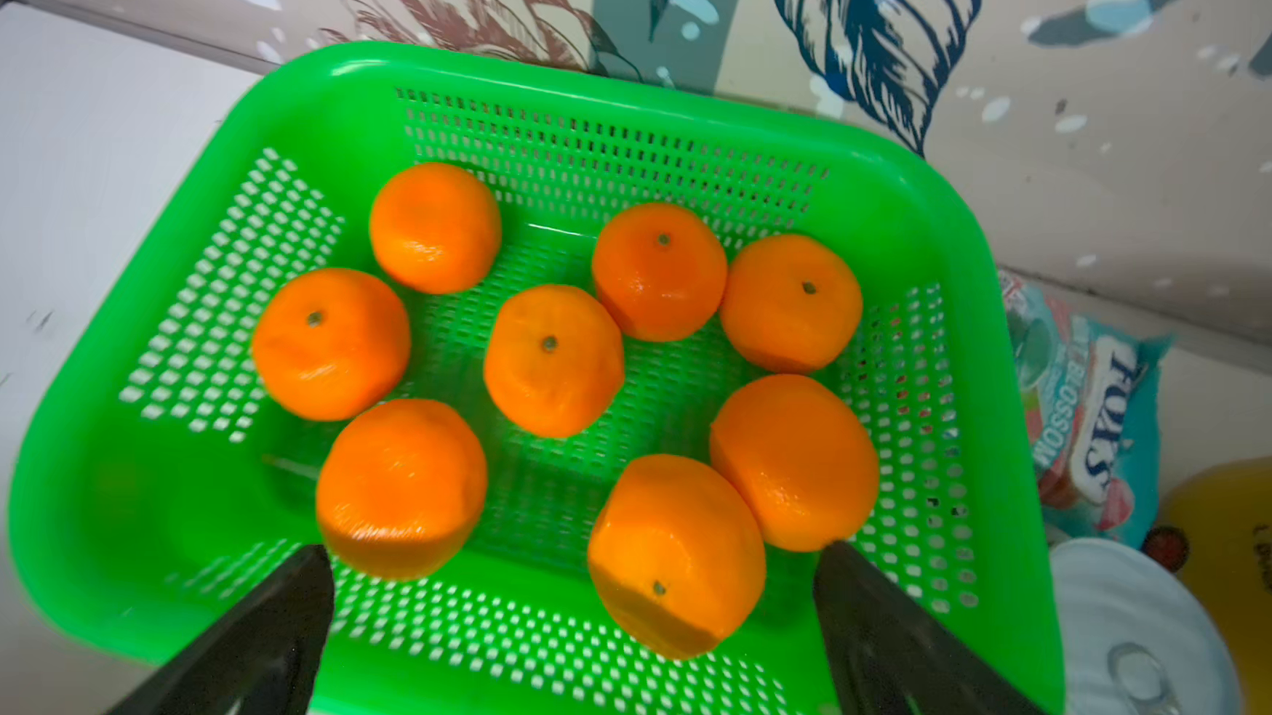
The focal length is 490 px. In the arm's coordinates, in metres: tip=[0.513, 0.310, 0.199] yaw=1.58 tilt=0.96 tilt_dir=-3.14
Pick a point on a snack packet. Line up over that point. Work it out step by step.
Snack packet: at (1087, 401)
Spot straight below the gripper: (573, 572)
Error right in the image ≈ 0.280 m
Error up in the image ≈ 0.077 m
Image right, in the arm's axes = (cos(yaw), sin(yaw)) = (cos(1.58), sin(1.58)) = (-0.009, 1.000)
Image up, in the arm's axes = (-sin(yaw), cos(yaw)) = (-1.000, -0.009)
Move = error right × image right + error up × image up = 0.280 × (-0.009, 1.000) + 0.077 × (-1.000, -0.009) = (-0.080, 0.279) m
Target = tip + move = (0.513, 0.310) + (-0.080, 0.279) = (0.433, 0.589) m
Length of the move = √((-0.080)² + 0.279²) = 0.290 m
Lined up before moving (within 0.02 m)? 0.290 ≥ 0.02, so no
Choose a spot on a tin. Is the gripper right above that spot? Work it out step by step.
Tin: at (1134, 651)
Spot straight below the gripper: (573, 572)
Error right in the image ≈ 0.223 m
Error up in the image ≈ -0.025 m
Image right, in the arm's axes = (cos(yaw), sin(yaw)) = (cos(1.58), sin(1.58)) = (-0.009, 1.000)
Image up, in the arm's axes = (-sin(yaw), cos(yaw)) = (-1.000, -0.009)
Move = error right × image right + error up × image up = 0.223 × (-0.009, 1.000) + (-0.025) × (-1.000, -0.009) = (0.023, 0.223) m
Target = tip + move = (0.513, 0.310) + (0.023, 0.223) = (0.536, 0.533) m
Length of the move = √(0.023² + 0.223²) = 0.224 m
Lined up (within 0.02 m)? 0.224 ≥ 0.02, so no
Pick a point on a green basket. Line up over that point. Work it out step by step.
Green basket: at (106, 461)
Spot straight below the gripper: (573, 572)
Error right in the image ≈ -0.186 m
Error up in the image ≈ 0.034 m
Image right, in the arm's axes = (cos(yaw), sin(yaw)) = (cos(1.58), sin(1.58)) = (-0.009, 1.000)
Image up, in the arm's axes = (-sin(yaw), cos(yaw)) = (-1.000, -0.009)
Move = error right × image right + error up × image up = -0.186 × (-0.009, 1.000) + 0.034 × (-1.000, -0.009) = (-0.032, -0.186) m
Target = tip + move = (0.513, 0.310) + (-0.032, -0.186) = (0.481, 0.124) m
Length of the move = √((-0.032)² + (-0.186)²) = 0.189 m
Lined up before moving (within 0.02 m)? 0.189 ≥ 0.02, so no
